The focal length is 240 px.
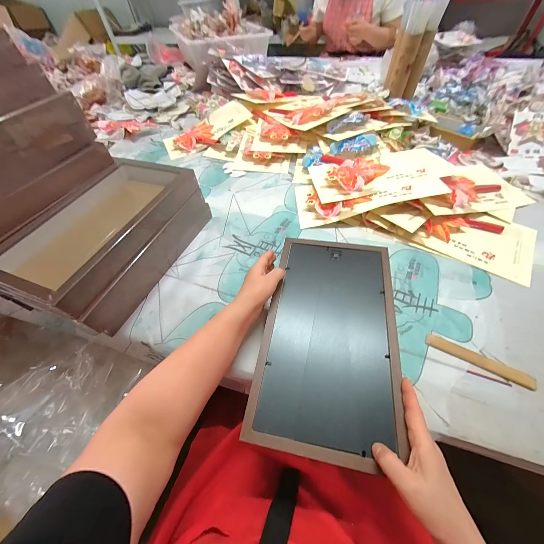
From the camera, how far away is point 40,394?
48.9 cm

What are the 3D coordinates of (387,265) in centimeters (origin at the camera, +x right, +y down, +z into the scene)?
(21.0, -1.1, 43.3)

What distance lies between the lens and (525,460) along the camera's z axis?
0.984ft

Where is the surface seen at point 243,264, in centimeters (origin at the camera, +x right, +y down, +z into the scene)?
(-6.3, -1.6, 51.5)

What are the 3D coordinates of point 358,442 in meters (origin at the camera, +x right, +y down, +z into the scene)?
(0.104, 0.206, 0.287)

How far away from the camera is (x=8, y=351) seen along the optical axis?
1.837 ft

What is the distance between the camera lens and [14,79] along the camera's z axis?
400 millimetres

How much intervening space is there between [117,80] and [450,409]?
172.4 centimetres

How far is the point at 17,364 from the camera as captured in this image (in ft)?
1.85

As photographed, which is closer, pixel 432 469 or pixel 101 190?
pixel 432 469

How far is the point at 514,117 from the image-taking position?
760 millimetres

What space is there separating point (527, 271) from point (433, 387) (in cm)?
33.0

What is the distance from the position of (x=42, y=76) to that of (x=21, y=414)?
0.65 metres

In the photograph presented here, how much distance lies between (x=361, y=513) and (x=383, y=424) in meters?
0.16

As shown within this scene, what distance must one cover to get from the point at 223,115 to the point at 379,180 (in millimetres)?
652

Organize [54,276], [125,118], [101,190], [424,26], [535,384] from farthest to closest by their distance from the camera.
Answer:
[125,118]
[424,26]
[101,190]
[54,276]
[535,384]

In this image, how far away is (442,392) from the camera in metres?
0.34

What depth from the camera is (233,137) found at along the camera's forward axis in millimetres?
822

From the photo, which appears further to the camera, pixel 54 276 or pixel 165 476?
pixel 54 276

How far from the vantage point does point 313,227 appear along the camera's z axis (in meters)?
0.57

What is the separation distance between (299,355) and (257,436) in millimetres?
116

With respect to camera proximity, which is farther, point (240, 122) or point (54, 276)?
point (240, 122)

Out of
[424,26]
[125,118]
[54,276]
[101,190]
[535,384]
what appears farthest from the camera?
[125,118]
